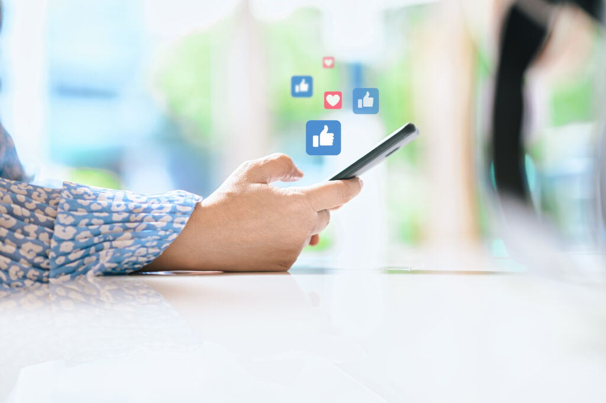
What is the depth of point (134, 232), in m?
1.10
